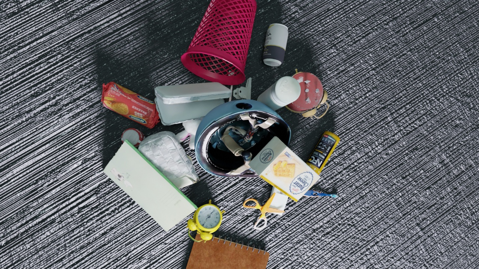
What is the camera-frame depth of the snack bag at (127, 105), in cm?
95.9
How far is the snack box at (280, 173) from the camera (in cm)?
93.0
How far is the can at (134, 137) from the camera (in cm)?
94.4
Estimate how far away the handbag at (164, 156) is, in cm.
93.6
